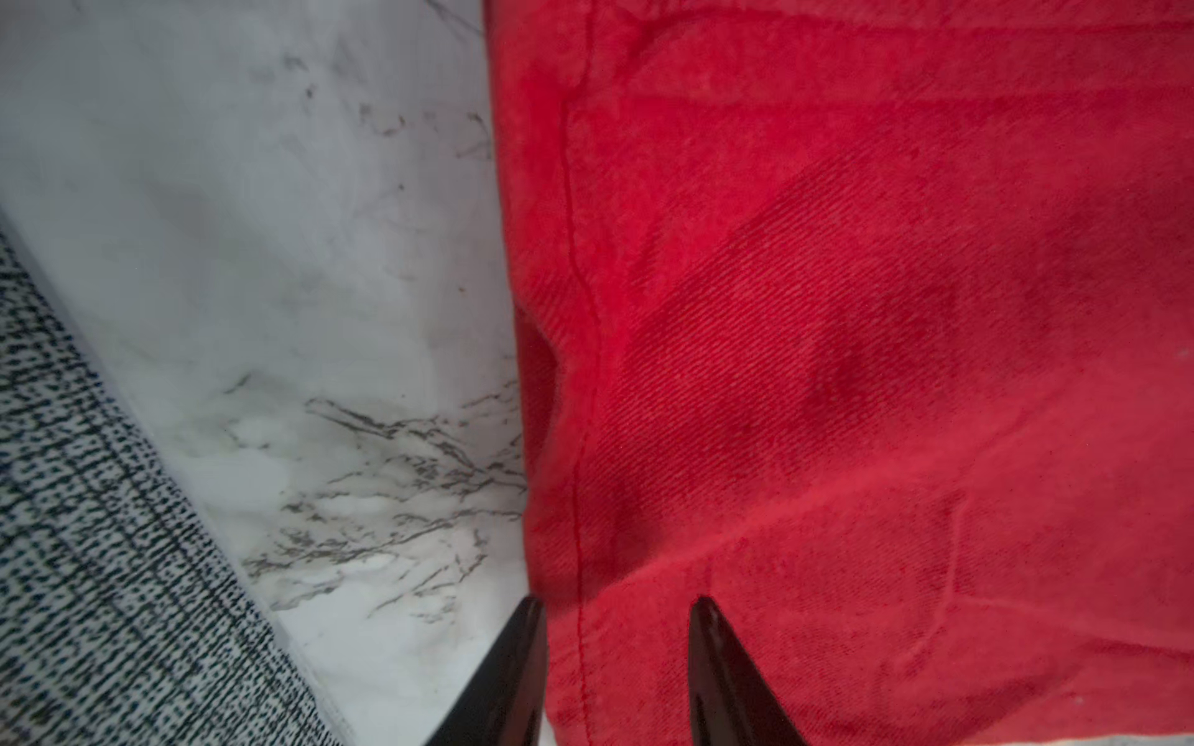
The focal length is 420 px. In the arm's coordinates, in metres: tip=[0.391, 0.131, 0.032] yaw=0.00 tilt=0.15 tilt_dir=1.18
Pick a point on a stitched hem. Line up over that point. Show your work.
Stitched hem: pixel (581, 452)
Going straight down, the gripper lands at: (607, 567)
Error right in the image ≈ -0.006 m
Error up in the image ≈ 0.029 m
Image right, in the arm's axes = (cos(yaw), sin(yaw)) = (cos(0.00), sin(0.00)) = (1.000, 0.000)
Image up, in the arm's axes = (-sin(yaw), cos(yaw)) = (0.000, 1.000)
Move = error right * image right + error up * image up = -0.006 * (1.000, 0.000) + 0.029 * (0.000, 1.000) = (-0.006, 0.029) m
New position = tip + move = (0.391, 0.131) + (-0.006, 0.029) = (0.385, 0.160) m
Length of the move = sqrt((-0.006)^2 + 0.029^2) = 0.030 m
Lined up before the move (within 0.02 m)? 0.030 >= 0.02, so no
